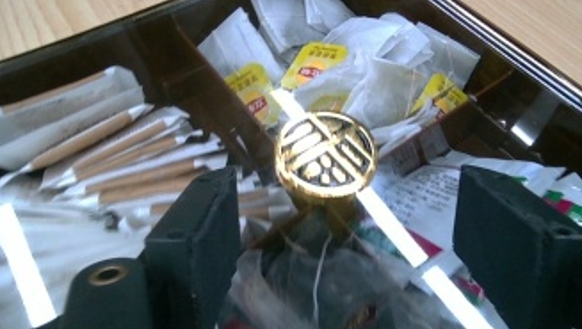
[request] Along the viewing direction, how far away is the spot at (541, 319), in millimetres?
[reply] Looks like 68 mm.
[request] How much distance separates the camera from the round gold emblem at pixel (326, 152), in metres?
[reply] The round gold emblem at pixel (326, 152) sits about 0.122 m away.
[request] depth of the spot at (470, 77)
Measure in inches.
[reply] I'd say 8.0 in.
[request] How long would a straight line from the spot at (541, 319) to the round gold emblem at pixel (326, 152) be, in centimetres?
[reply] I get 7.2 cm.
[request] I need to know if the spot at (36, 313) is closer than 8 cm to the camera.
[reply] no
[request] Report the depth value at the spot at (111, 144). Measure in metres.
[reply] Around 0.179 m.
